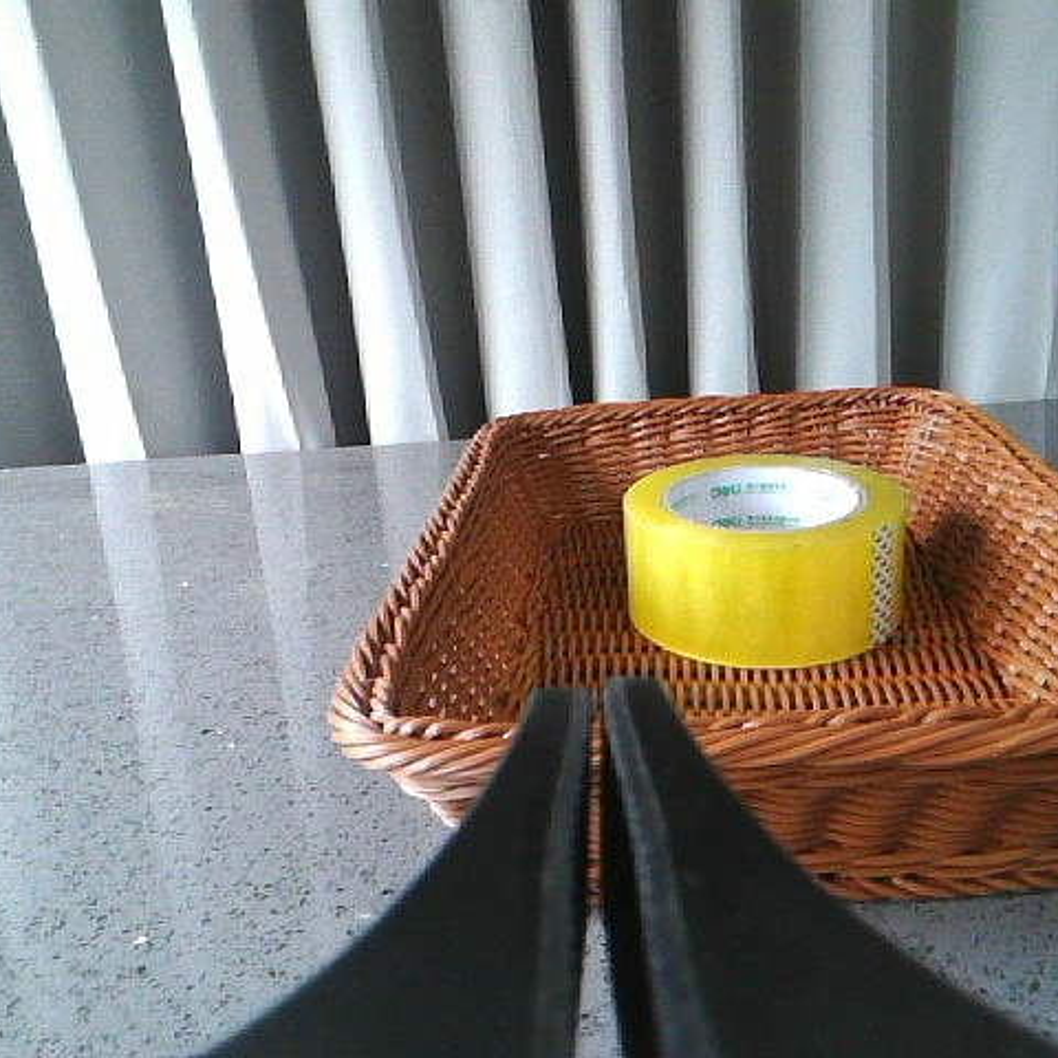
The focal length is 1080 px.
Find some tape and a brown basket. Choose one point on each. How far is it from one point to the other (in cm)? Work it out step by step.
Tape: pixel (765, 560), depth ≈ 38.5 cm
Brown basket: pixel (1054, 682), depth ≈ 35.2 cm
Offset in the image plane ≈ 9.6 cm
Depth offset = 38.5 − 35.2 = 3.3 cm
Straight-line distance = √(offset in the image plane² + depth offset²) = √(9.6² + 3.3²) = 10.2 cm
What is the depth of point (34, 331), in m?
0.780
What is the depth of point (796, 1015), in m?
0.061
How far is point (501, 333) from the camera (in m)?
0.775
